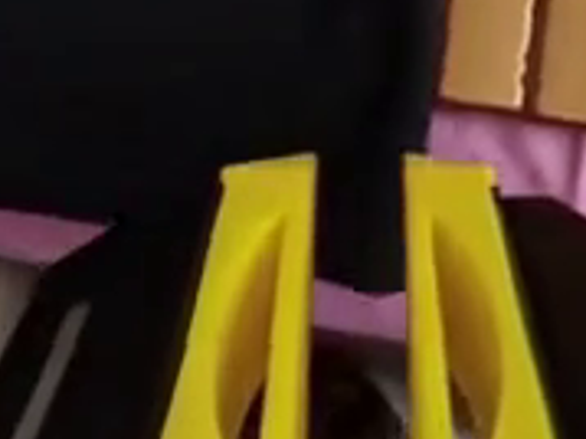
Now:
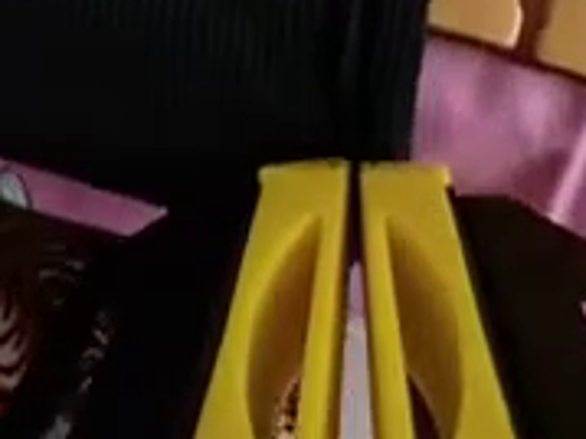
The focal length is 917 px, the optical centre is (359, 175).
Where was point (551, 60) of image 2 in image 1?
[547, 113]
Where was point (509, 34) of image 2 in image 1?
[515, 100]
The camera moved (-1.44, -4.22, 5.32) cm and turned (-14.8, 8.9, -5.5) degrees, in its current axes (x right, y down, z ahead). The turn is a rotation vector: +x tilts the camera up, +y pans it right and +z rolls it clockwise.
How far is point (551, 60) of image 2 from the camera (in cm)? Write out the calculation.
Match in image 1: (547, 113)
Lens distortion: small
Without the rotation = (547, 113) rotated by (14.8, -8.9, 5.5) degrees = (424, -119)
Shift in y = -119 - 60 = -179 px
Pixels from centre = -119 - 175 = -294 px
Depth = (focal length * move down - pixels from centre * move ahead) / shift = (917 * (-4.22) - (-294) * 5.32) / (-179) = (-3869.74 - (-1564.08)) / (-179) = -2305.66 / (-179) = 12.9 cm
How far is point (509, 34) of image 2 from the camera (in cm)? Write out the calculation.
Match in image 1: (515, 100)
Lens distortion: small
Without the rotation = (515, 100) rotated by (14.8, -8.9, 5.5) degrees = (393, -137)
Shift in y = -137 - 34 = -171 px
Pixels from centre = -137 - 175 = -312 px
Depth = (focal length * move down - pixels from centre * move ahead) / shift = (917 * (-4.22) - (-312) * 5.32) / (-171) = (-3869.74 - (-1659.84)) / (-171) = -2209.9 / (-171) = 12.9 cm
